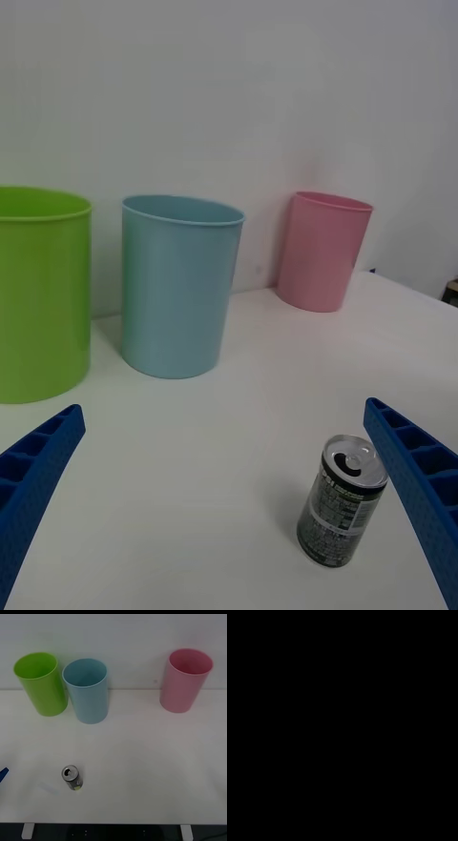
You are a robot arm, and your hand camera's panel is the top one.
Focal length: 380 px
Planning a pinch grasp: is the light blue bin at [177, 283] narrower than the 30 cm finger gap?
yes
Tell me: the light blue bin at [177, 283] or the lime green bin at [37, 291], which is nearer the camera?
lime green bin
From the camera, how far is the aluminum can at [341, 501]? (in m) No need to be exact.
0.28
